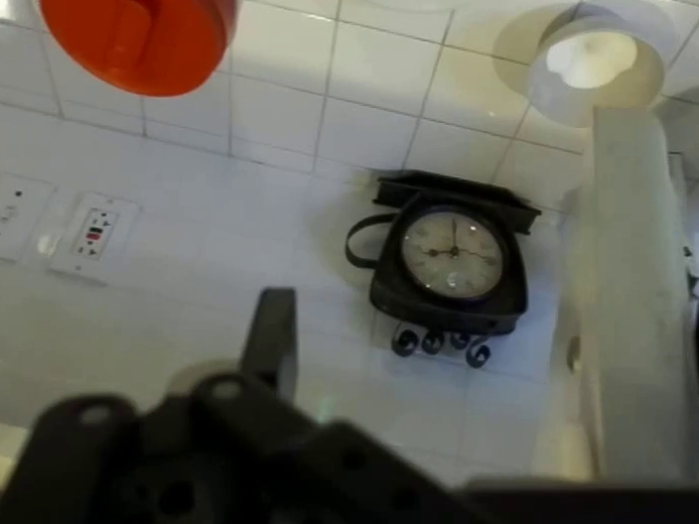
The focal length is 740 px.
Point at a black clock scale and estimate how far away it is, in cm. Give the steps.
Pixel: (448, 283)
Edges: (346, 252), (525, 282)
Span in pixels = sqrt((525 - 346)**2 + (282 - 252)**2) = 181 px
Actual span ~ 21.7 cm
Depth = focal length * actual span / span in pixels = 740 * 21.7 / 181 = 88.7 cm
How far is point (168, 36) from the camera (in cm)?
48.1
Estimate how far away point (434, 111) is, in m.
0.851
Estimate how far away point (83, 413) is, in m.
0.104
